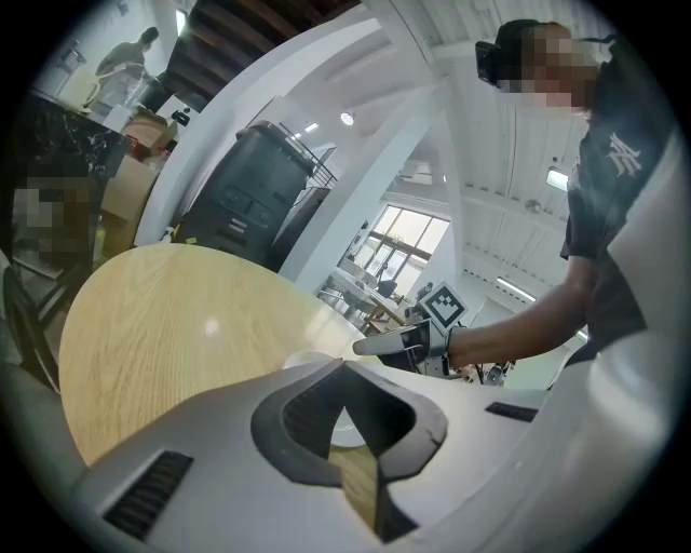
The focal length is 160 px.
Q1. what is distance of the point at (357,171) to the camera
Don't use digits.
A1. eight hundred seventy-seven millimetres

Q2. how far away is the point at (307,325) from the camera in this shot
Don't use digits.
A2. three hundred thirty-one millimetres

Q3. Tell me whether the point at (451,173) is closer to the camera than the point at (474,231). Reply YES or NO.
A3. YES

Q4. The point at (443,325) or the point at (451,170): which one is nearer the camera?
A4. the point at (443,325)

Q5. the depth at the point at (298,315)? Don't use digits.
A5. three hundred forty-eight millimetres

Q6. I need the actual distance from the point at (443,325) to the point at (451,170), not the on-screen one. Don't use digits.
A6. two thousand two hundred seventy-four millimetres

